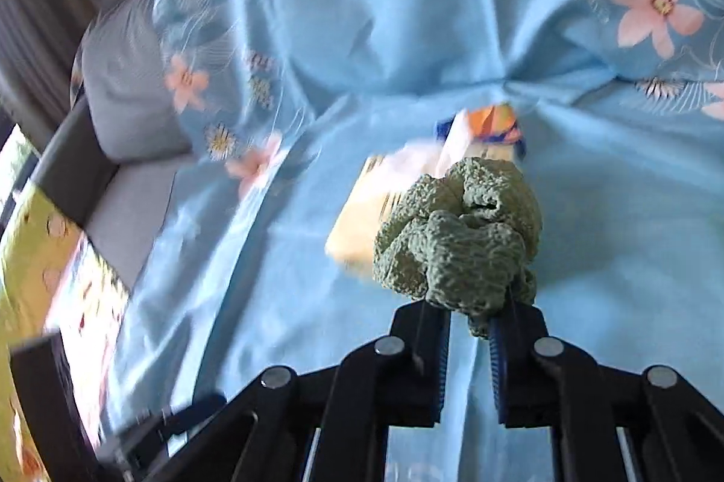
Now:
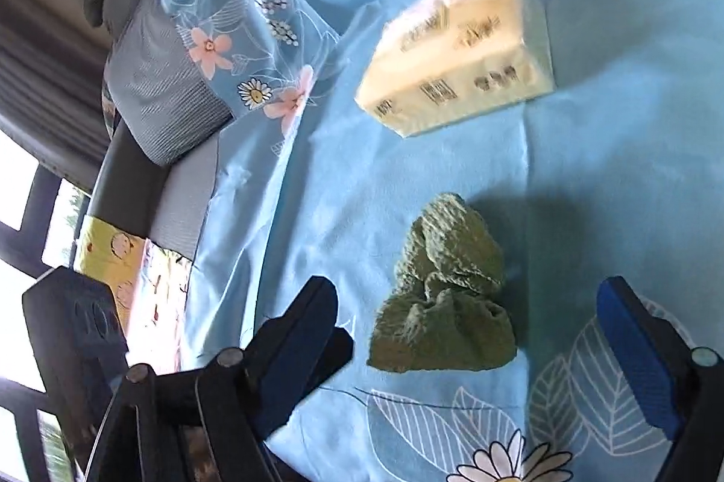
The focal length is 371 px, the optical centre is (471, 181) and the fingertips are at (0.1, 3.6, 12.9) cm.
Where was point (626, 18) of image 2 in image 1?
[596, 229]
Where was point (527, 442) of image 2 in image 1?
out of view
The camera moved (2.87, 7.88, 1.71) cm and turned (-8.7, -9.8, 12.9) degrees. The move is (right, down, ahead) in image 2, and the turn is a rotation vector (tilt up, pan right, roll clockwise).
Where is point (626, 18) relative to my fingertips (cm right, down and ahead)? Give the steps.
In image 1: (596, 229)
Lens distortion: too large to triangulate
Estimated depth ≈ 20.7 cm
Right of the camera ≈ 10.0 cm
Down from the camera ≈ -10.5 cm
From the fingertips = (right, down, depth) - fingertips = (10.0, -10.5, 20.7) - (0.1, 3.6, 12.9) = (9.9, -14.1, 7.8) cm
Would closing now pinch that exact spot? no
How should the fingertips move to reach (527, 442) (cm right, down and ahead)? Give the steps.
In image 1: out of view, so can't triangulate
Estimated depth ≈ 13.5 cm
Right of the camera ≈ 2.5 cm
Down from the camera ≈ 11.7 cm
From the fingertips = (right, down, depth) - fingertips = (2.5, 11.7, 13.5) - (0.1, 3.6, 12.9) = (2.4, 8.1, 0.6) cm
Would closing now pinch that exact spot? no
